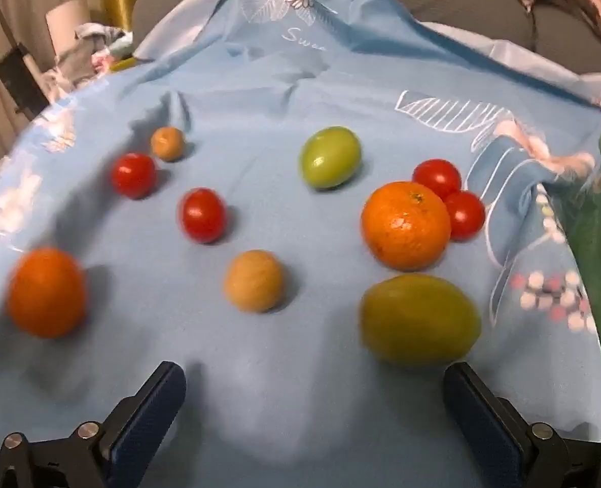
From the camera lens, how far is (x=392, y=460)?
8.5 centimetres

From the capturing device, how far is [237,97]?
241 millimetres

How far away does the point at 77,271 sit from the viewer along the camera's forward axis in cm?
12.7

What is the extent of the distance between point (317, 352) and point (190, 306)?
0.205 feet

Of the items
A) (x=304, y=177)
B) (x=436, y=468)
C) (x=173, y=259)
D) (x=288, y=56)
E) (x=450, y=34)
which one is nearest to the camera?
(x=436, y=468)

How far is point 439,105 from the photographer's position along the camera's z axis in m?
0.21

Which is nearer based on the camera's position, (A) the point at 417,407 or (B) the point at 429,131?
(A) the point at 417,407

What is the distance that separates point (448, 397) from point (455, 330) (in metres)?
0.03

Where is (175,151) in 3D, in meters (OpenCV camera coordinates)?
(-0.093, -0.070, 0.214)

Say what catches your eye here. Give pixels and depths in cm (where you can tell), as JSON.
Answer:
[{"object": "red tomato", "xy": [203, 215], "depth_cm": 14.9}, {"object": "small tan fruit", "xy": [254, 281], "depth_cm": 12.0}, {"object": "small orange-brown fruit", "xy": [168, 144], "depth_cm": 21.0}, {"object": "blue floral cloth", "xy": [316, 78]}, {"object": "green tomato", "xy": [330, 157], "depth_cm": 17.3}]

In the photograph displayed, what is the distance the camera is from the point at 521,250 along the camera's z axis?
0.406ft

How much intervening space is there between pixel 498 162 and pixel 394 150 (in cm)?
7.4

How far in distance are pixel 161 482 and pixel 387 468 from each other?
0.08m

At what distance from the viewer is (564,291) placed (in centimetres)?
9.4

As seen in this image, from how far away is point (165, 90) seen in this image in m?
0.24

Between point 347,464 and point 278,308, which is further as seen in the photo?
point 278,308

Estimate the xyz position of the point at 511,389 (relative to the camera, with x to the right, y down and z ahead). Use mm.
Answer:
(80, 53, 88)

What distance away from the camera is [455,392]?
0.288 ft
